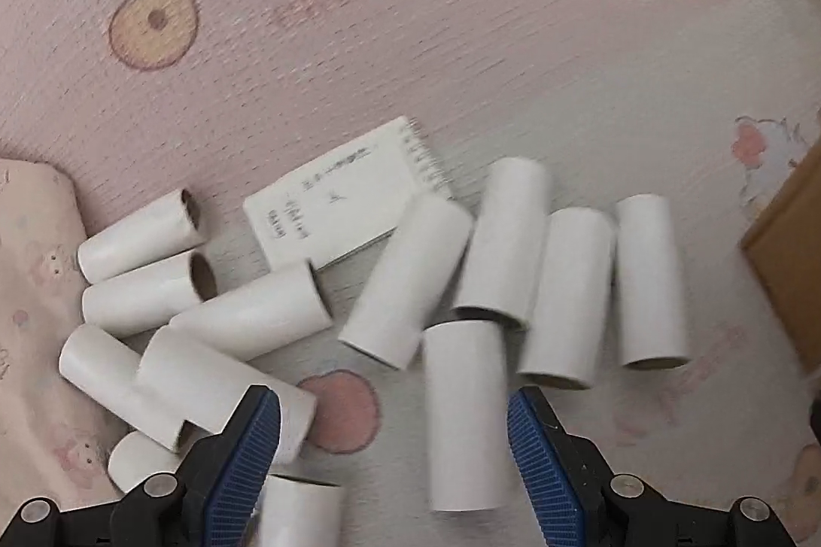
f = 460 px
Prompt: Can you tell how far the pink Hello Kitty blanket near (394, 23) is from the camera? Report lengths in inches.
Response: 11.8

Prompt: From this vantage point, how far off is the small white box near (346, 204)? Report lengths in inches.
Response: 12.6

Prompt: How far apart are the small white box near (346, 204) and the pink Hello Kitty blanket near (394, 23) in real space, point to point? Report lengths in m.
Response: 0.139

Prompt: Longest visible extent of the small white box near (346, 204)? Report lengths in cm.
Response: 13.9

